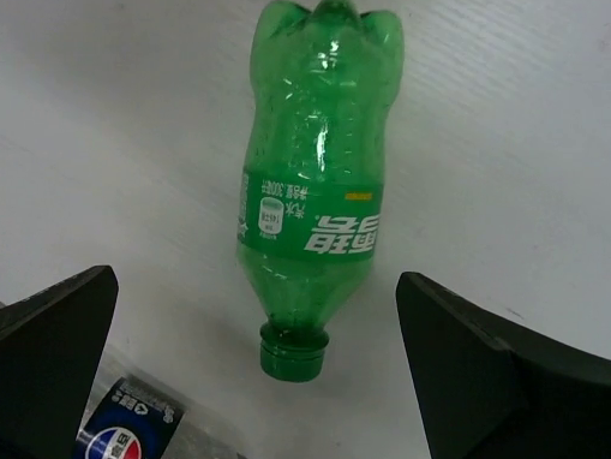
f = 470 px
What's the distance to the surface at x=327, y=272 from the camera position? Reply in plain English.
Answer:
Measured from the camera, the surface at x=327, y=272 is 0.188 metres away.
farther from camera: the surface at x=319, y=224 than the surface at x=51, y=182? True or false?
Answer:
false
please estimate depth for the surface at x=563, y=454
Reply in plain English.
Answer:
The surface at x=563, y=454 lies at roughly 0.067 metres from the camera.
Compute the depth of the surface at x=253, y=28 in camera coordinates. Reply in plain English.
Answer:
The depth of the surface at x=253, y=28 is 0.225 metres.
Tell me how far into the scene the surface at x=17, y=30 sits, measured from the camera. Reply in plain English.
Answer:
The surface at x=17, y=30 is at a depth of 0.239 metres.
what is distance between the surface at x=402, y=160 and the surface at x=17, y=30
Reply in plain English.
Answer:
As the crow flies, the surface at x=402, y=160 to the surface at x=17, y=30 is 0.213 metres.
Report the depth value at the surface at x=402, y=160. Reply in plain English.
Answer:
In camera coordinates, the surface at x=402, y=160 has a depth of 0.230 metres.
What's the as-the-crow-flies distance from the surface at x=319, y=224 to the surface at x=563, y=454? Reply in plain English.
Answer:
In the real scene, the surface at x=319, y=224 and the surface at x=563, y=454 are separated by 0.121 metres, point to point.
